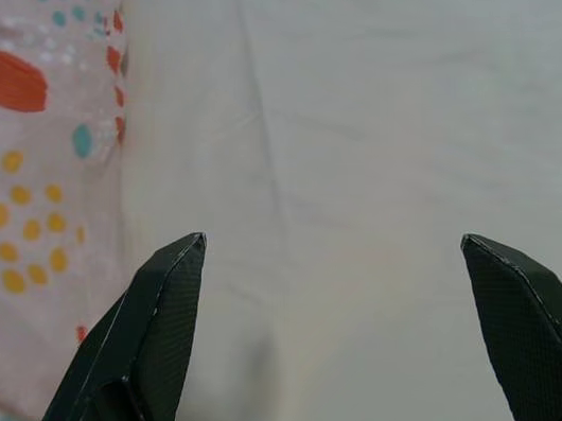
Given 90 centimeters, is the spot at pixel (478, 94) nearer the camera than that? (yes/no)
yes
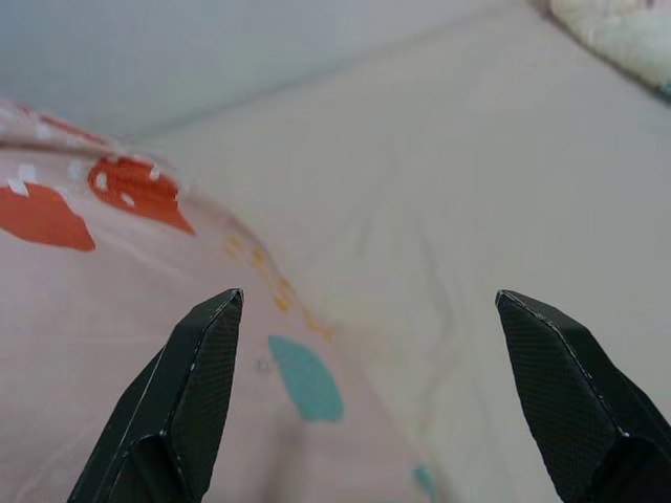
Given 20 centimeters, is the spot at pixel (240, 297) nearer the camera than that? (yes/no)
yes
